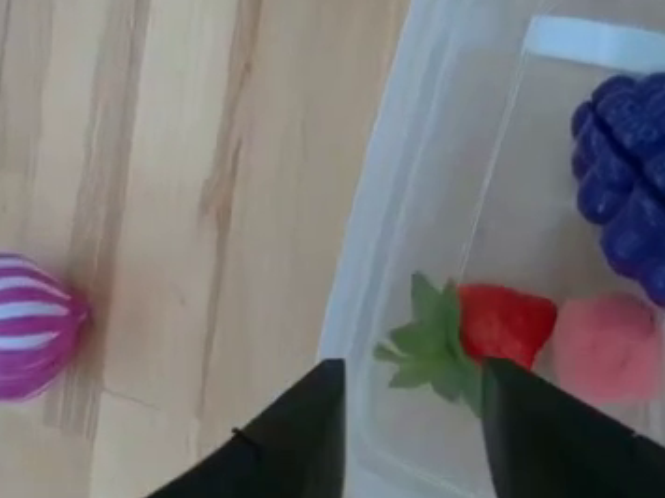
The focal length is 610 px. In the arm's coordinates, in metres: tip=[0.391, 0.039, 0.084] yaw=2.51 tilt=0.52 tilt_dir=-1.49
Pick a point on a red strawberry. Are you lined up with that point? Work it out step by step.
Red strawberry: at (494, 332)
Going straight down, the gripper lands at: (480, 344)
Gap right in the image ~ 0.007 m
Gap up in the image ~ 0.005 m
Image right, in the arm's axes = (cos(yaw), sin(yaw)) = (cos(2.51), sin(2.51)) = (-0.807, 0.590)
Image up, in the arm's axes = (-sin(yaw), cos(yaw)) = (-0.590, -0.807)
Move = gap right * image right + gap up * image up = 0.007 * (-0.807, 0.590) + 0.005 * (-0.590, -0.807) = (-0.009, 0.000) m
New position = tip + move = (0.391, 0.039) + (-0.009, 0.000) = (0.382, 0.039) m
Distance to move = sqrt((-0.009)**2 + 0.000**2) = 0.009 m
Lined up (within 0.02 m)? 0.009 < 0.02, so yes
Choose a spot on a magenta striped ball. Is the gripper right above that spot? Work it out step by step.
Magenta striped ball: at (12, 316)
Going straight down, the gripper lands at: (480, 344)
Gap right in the image ~ -0.148 m
Gap up in the image ~ 0.009 m
Image right, in the arm's axes = (cos(yaw), sin(yaw)) = (cos(2.51), sin(2.51)) = (-0.807, 0.590)
Image up, in the arm's axes = (-sin(yaw), cos(yaw)) = (-0.590, -0.807)
Move = gap right * image right + gap up * image up = -0.148 * (-0.807, 0.590) + 0.009 * (-0.590, -0.807) = (0.114, -0.095) m
New position = tip + move = (0.391, 0.039) + (0.114, -0.095) = (0.505, -0.056) m
Distance to move = sqrt(0.114**2 + (-0.095)**2) = 0.148 m
Lined up (within 0.02 m)? 0.148 >= 0.02, so no
